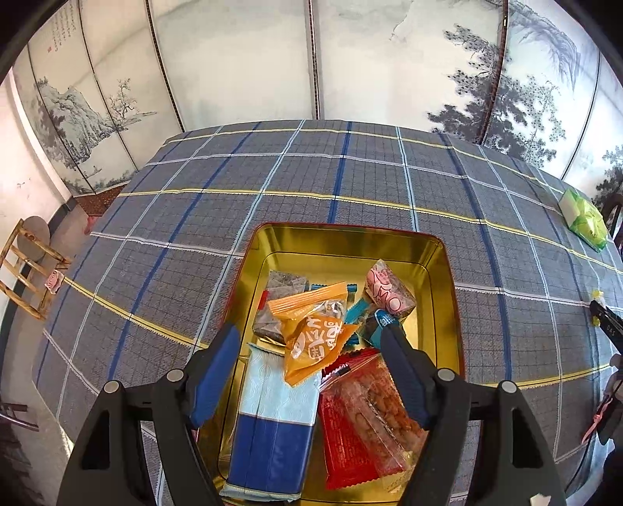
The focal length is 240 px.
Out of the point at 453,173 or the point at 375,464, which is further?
the point at 453,173

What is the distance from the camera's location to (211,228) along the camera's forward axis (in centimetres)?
29.1

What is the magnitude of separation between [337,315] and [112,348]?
0.863 ft

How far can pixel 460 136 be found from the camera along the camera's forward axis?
522mm

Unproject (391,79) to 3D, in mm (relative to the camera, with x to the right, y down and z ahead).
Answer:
(213, -484, 464)

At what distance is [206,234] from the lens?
286mm

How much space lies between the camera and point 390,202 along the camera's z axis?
11.71 inches

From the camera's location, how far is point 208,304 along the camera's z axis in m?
0.229

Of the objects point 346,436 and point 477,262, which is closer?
point 346,436

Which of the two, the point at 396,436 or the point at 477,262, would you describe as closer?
the point at 396,436

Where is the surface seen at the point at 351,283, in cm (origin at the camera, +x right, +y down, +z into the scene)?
(4.1, 1.9, 23.3)

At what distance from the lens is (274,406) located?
0.466 ft

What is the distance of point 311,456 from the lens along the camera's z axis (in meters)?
0.144

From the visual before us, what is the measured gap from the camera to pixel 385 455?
11.6cm

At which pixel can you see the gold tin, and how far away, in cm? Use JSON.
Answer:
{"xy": [444, 280], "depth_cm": 18.5}

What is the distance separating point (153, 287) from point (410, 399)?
28.5 centimetres

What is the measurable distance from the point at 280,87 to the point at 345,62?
199mm

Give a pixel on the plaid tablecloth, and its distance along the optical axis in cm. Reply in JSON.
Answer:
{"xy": [389, 187], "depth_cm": 31.6}

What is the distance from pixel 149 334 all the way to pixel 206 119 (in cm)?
74.5
